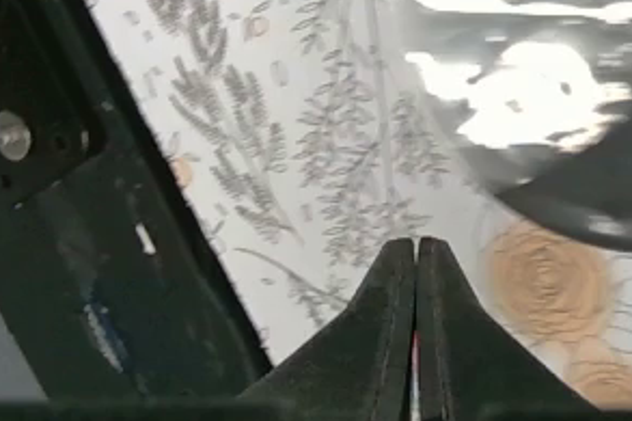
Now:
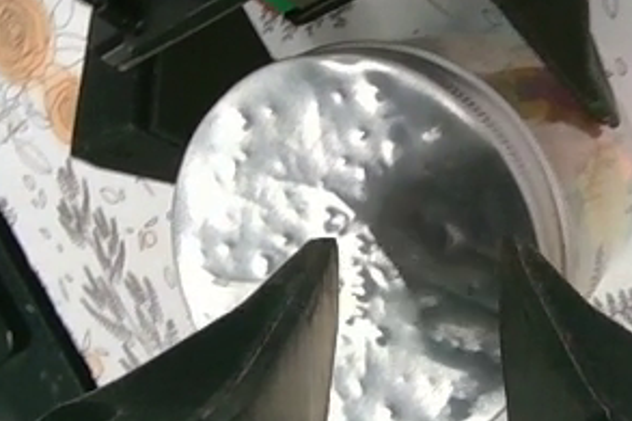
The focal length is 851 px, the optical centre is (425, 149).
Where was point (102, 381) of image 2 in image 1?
[189, 191]
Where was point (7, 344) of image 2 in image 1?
[81, 145]
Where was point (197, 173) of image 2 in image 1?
out of view
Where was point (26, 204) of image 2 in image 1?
out of view
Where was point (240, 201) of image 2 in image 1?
out of view
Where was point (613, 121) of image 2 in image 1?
out of view
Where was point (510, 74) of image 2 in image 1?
out of view
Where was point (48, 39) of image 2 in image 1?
out of view
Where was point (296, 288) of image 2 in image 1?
on the gripper
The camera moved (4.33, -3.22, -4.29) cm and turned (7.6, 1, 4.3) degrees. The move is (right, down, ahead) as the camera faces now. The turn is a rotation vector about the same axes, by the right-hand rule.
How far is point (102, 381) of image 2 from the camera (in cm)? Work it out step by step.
Same point in image 1: (189, 191)
Lens distortion: small
With the camera's turn undone = (189, 191) rotated by (-7.6, -1, -4.3) degrees = (177, 325)
Parallax in x = 177 - 102 = 75 px
Pixels from centre = 177 - 425 = -248 px
Depth = (focal length * move right - pixels from centre * move ahead) / parallax = (851 * 4.33 - (-248) * (-4.29)) / 75 = (3684.83 - 1063.92) / 75 = 2620.91 / 75 = 34.9 cm
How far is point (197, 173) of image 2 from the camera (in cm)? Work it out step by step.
Same point in image 1: out of view, so can't triangulate
Estimated depth: about 17.4 cm
